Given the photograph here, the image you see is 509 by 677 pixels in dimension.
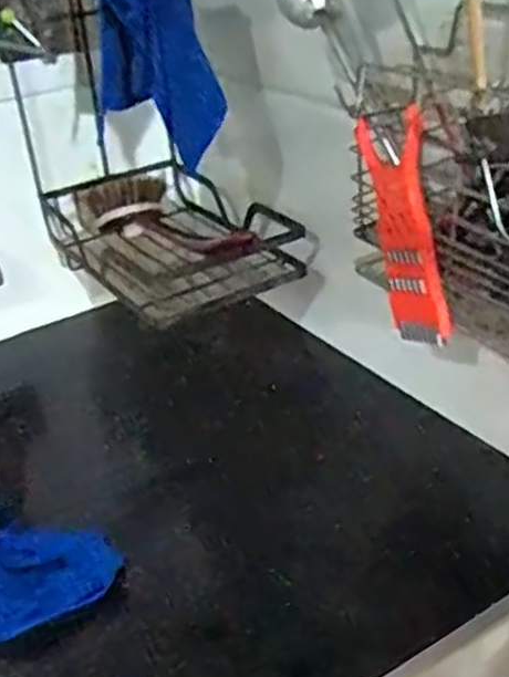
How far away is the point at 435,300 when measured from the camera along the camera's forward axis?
20.26 inches

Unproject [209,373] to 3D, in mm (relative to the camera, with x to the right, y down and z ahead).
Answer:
(-43, 34, 776)

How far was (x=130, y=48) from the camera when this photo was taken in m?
0.657

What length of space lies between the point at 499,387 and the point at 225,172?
407 millimetres

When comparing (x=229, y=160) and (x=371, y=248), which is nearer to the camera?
(x=371, y=248)

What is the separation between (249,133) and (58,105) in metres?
0.194

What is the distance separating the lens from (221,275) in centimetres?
71.1

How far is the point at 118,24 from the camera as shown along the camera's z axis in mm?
631

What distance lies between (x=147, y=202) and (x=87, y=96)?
0.420 ft

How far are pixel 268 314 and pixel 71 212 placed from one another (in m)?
0.241

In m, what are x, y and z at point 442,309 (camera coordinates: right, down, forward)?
(0.121, -0.019, 0.516)

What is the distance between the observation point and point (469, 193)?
49.0 centimetres

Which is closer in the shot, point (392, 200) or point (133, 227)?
point (392, 200)

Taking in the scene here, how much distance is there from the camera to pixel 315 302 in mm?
743

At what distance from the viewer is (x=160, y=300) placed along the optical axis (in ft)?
2.341

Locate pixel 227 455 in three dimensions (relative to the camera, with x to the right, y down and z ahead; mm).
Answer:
(-28, 121, 819)

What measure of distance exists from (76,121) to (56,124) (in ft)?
0.074

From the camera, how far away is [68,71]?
2.568ft

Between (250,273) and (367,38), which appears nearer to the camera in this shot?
(367,38)

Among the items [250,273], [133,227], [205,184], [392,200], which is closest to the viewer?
[392,200]

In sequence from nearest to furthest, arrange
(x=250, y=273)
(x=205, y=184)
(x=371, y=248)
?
(x=371, y=248) < (x=250, y=273) < (x=205, y=184)

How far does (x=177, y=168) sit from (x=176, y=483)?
33.1 cm

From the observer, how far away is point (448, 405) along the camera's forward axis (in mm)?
695
